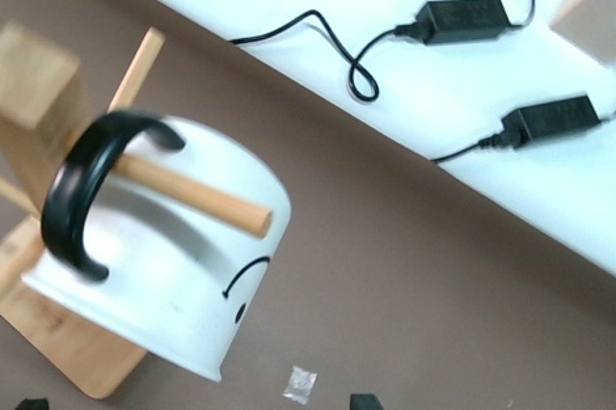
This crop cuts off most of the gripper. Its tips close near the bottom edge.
With respect to the gripper tips, the lateral displacement of the small scrap at <300, 384> is 7 cm right.
The fingertips would come level with the small scrap at <300, 384> after a forward move of 29 cm.
Measured against the claw, the cup at <172, 270> lies left.
To be level with the cup at <172, 270>, the gripper must still advance 3 cm.
